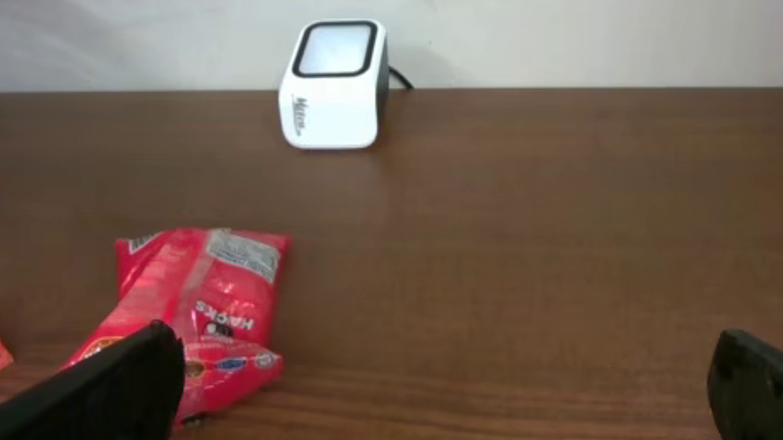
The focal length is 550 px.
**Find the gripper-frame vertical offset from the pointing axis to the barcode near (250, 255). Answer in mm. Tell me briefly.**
Go 126 mm down.

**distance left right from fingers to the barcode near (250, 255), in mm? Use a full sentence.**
I need to move sideways to line up with the barcode near (250, 255), and the move is 119 mm to the left.

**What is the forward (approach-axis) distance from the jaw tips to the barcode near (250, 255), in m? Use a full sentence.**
Only counting the approach direction, the barcode near (250, 255) is forward of the fingertip plane by 0.207 m.

